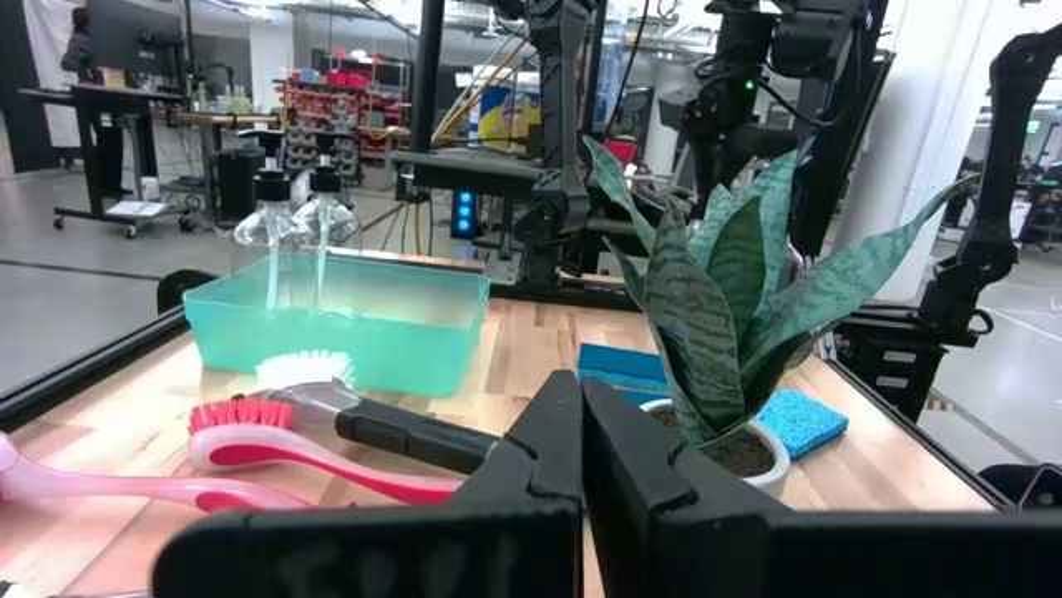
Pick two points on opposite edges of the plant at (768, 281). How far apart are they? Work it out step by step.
Actual span: about 14.0 cm
Edge pixels: (759, 408), (777, 160)
Span in the image = sqrt((777 - 759)^2 + (408 - 160)^2) = 249 px
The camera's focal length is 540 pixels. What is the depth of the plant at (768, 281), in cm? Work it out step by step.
Distance = focal length * actual span / span in the image = 540 * 14.0 / 249 = 30.4 cm
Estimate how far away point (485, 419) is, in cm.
46.0
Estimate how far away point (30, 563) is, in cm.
27.5
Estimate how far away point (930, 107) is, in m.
3.35
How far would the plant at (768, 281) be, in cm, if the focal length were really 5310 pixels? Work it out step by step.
Distance = focal length * actual span / span in the image = 5310 * 14.0 / 249 = 298.6 cm
